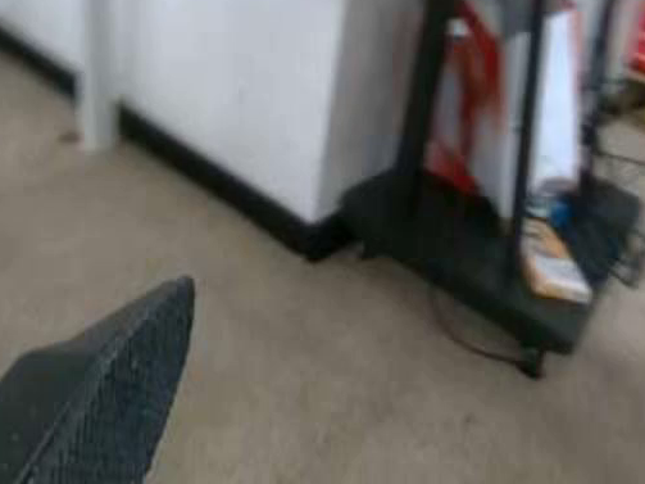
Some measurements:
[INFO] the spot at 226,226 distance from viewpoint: 1.033 m
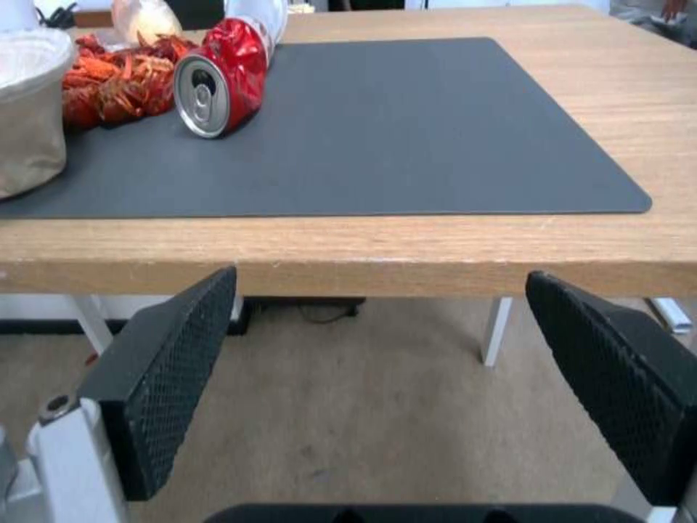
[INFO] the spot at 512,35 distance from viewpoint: 0.552 m
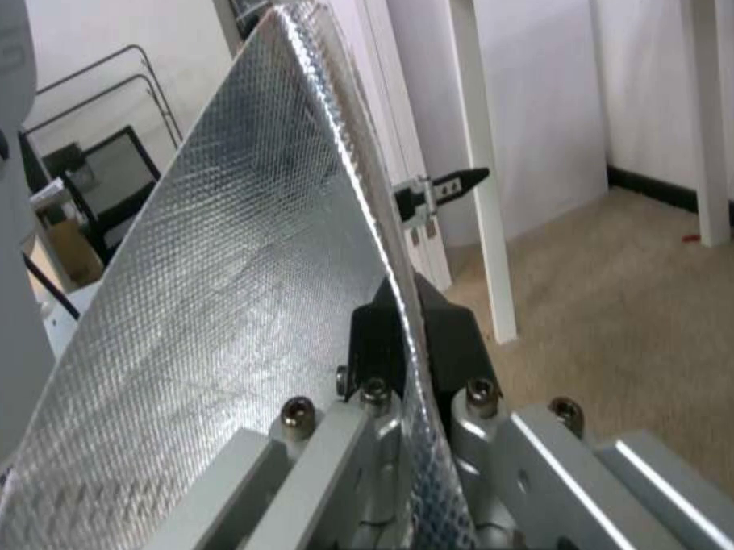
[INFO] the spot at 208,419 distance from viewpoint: 0.176 m
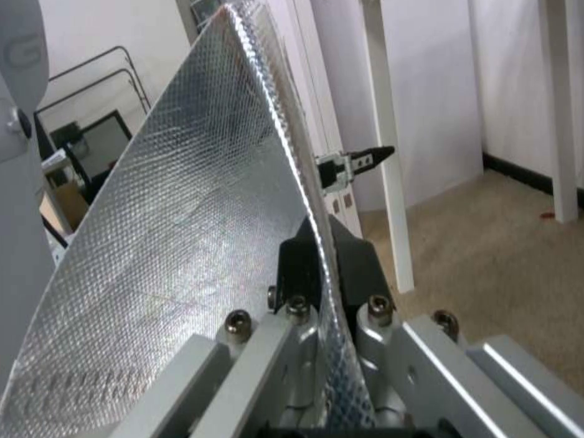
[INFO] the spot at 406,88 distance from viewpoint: 1.205 m
